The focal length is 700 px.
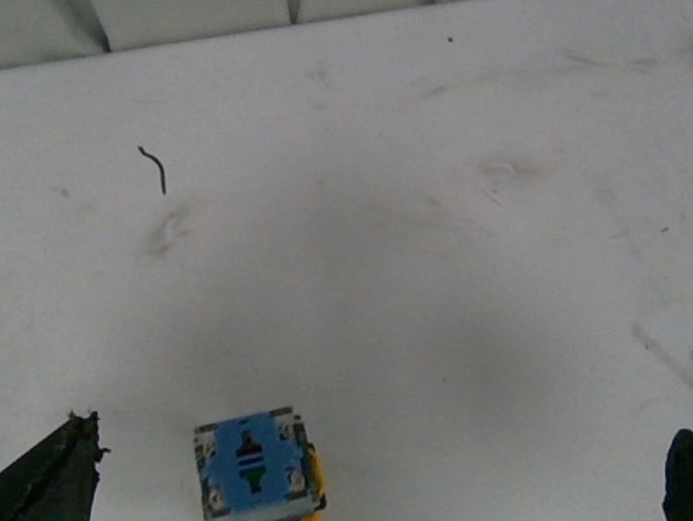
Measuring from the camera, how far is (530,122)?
14.88 inches

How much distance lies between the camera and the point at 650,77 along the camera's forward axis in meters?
0.40

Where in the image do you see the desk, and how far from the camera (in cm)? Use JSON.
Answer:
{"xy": [537, 286], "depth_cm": 32.7}

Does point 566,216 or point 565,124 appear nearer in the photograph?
point 566,216

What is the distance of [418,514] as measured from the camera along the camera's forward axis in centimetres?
27.4

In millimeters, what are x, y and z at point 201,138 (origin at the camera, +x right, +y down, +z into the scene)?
(-78, -65, 369)

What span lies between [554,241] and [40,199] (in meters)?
0.26

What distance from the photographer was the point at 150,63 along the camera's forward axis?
39.5cm

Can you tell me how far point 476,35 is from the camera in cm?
40.9

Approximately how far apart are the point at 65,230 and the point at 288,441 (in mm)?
188

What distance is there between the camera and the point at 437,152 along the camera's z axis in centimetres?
36.7

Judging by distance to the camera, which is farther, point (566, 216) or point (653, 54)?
point (653, 54)

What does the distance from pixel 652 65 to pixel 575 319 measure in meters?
0.17

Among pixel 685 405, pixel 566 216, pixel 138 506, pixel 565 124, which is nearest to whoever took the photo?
pixel 138 506

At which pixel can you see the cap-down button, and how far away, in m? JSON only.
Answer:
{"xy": [255, 473], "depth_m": 0.209}

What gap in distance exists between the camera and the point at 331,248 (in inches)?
13.24

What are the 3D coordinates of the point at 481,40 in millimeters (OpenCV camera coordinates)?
(78, -127, 407)

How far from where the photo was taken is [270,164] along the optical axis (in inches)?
14.22

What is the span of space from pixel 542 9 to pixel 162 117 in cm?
23.2
